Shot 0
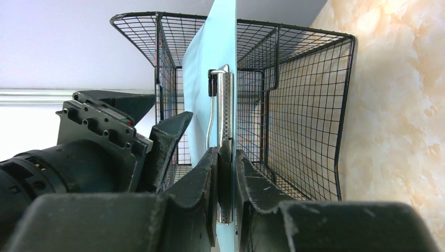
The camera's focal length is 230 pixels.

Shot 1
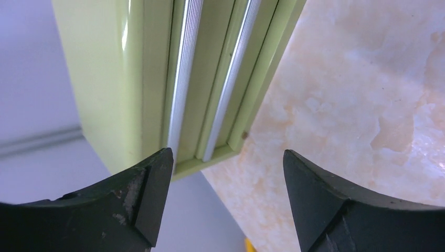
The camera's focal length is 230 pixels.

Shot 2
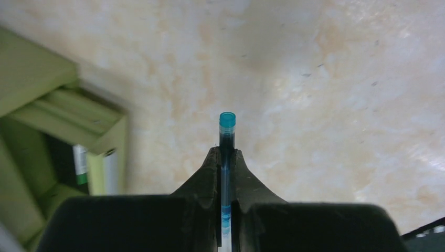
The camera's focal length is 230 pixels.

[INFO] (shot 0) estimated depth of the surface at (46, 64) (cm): 48.1
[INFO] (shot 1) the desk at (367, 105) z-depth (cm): 20.4
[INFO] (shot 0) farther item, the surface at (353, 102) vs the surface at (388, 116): surface at (353, 102)
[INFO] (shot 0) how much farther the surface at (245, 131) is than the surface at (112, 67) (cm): 12.6
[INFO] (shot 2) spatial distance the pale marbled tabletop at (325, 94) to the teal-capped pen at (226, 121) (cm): 9.6
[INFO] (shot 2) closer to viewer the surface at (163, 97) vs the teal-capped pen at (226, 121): teal-capped pen at (226, 121)
